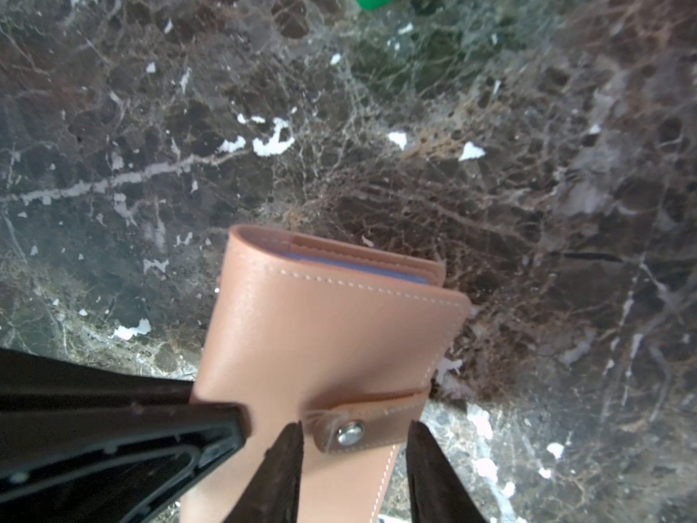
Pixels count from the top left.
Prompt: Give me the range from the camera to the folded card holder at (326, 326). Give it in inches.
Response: Approximately 3.3 in.

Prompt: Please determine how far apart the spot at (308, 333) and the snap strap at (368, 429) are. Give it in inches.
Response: Approximately 1.4 in.

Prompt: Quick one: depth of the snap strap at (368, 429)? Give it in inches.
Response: Approximately 3.6 in.

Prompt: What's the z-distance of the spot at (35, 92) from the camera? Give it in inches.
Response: Approximately 7.1 in.

